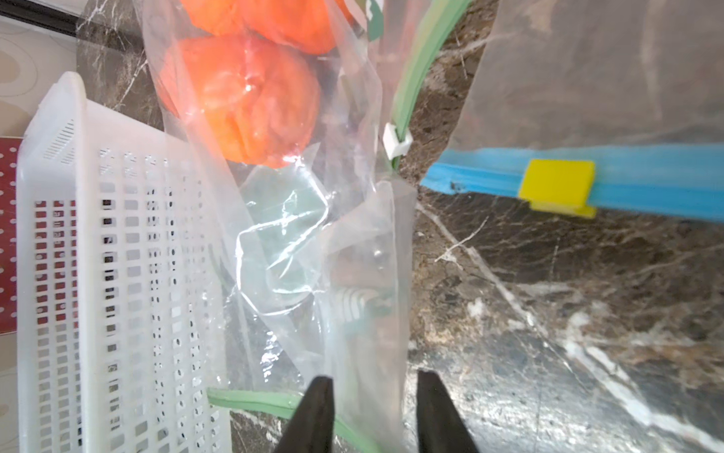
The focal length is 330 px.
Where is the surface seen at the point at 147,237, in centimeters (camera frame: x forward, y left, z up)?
(24.1, 14.9, -0.6)

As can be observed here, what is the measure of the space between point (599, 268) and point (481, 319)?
0.177 feet

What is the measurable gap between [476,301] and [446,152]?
69mm

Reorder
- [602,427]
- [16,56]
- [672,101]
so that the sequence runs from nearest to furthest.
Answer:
[672,101] < [602,427] < [16,56]

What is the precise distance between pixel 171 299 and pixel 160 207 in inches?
2.48

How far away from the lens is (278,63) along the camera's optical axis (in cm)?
17.7

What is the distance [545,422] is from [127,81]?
574 mm

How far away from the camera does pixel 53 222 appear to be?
37.8cm

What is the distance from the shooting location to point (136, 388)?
8.89 inches

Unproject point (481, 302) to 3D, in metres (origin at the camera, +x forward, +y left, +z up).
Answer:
(0.158, -0.057, -0.033)

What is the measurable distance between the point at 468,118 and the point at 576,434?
0.132 m

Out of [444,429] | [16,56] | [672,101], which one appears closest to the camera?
[444,429]

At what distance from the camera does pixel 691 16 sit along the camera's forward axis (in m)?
0.105

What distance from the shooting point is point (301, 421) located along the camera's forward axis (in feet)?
0.259

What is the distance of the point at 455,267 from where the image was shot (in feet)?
0.543

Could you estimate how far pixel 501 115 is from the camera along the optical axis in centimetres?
14.7

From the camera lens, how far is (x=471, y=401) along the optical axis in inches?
6.45

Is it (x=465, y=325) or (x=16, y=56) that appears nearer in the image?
(x=465, y=325)

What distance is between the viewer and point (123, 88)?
46.7 cm

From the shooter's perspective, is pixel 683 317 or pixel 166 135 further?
pixel 166 135

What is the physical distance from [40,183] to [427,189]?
0.428m

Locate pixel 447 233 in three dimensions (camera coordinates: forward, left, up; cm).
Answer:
(16.7, -4.3, -0.3)

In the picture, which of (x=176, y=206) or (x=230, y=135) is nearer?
(x=230, y=135)
